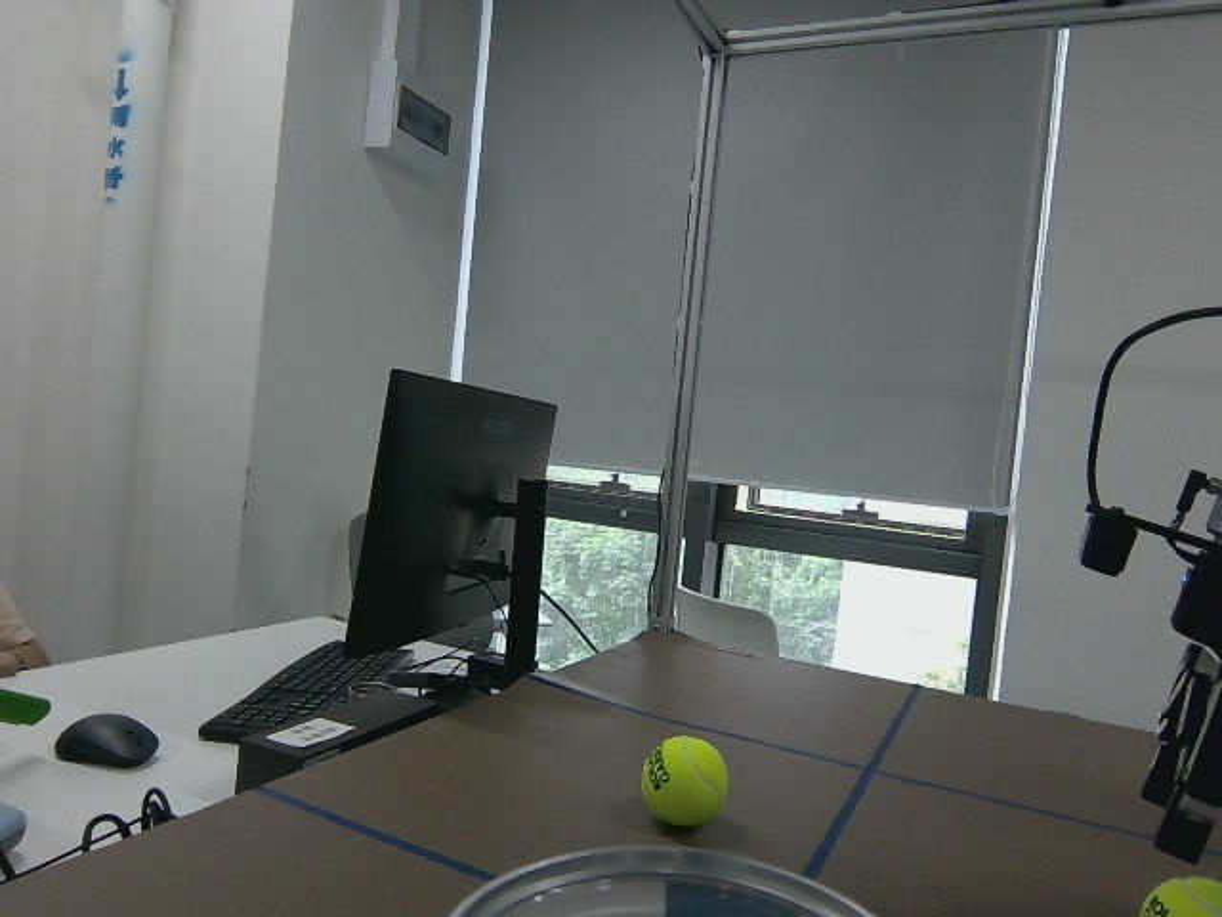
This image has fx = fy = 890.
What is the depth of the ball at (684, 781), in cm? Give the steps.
True span ≈ 6.6 cm
Edge pixels: (684, 736), (684, 826)
Apparent span = 826 - 736 = 90 px
Depth = focal length * true span / apparent span = 890 * 6.6 / 90 = 65.3 cm
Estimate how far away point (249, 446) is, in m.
2.154
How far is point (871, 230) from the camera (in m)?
2.401
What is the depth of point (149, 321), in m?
2.277
